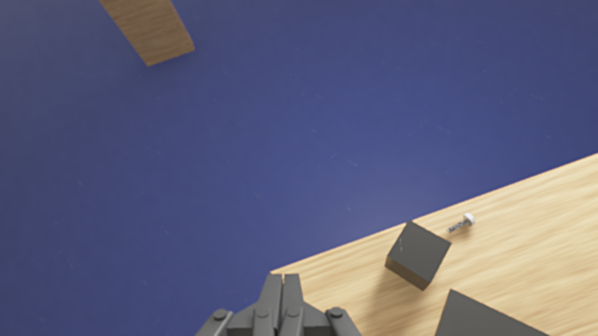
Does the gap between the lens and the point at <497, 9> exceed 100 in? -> No.
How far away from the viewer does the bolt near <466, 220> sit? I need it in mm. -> About 225 mm.
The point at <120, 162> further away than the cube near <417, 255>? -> Yes.
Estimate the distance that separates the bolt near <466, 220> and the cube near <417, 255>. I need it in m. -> About 0.06 m.
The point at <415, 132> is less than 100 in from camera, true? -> Yes.
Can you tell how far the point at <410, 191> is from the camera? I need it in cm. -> About 114 cm.
